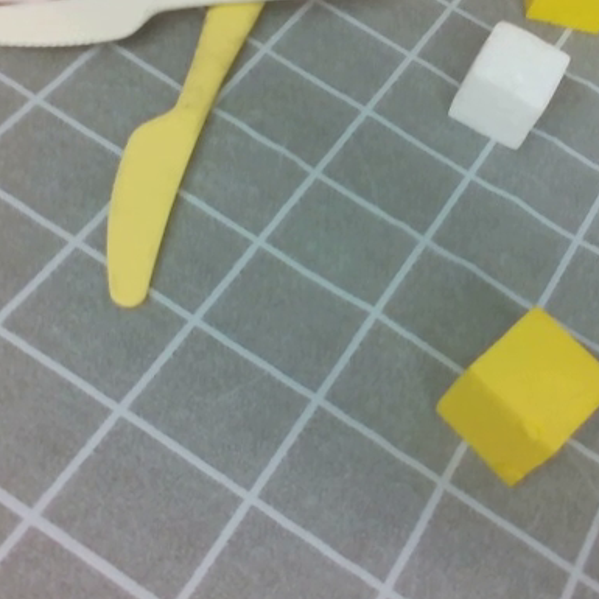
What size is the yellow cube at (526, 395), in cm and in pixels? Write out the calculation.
Physical span ~ 4.7 cm
Edges: (473, 449), (577, 344)
Apparent span = sqrt((577 - 473)**2 + (449 - 344)**2) = 148 px
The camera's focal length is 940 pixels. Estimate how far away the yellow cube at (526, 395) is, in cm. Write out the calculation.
Depth = focal length * physical span / apparent span = 940 * 4.7 / 148 = 29.9 cm
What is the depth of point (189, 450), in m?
0.285
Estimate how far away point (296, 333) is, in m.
0.313
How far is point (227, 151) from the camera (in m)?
0.346
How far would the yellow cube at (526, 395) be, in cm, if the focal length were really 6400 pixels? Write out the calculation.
Depth = focal length * physical span / apparent span = 6400 * 4.7 / 148 = 203.2 cm
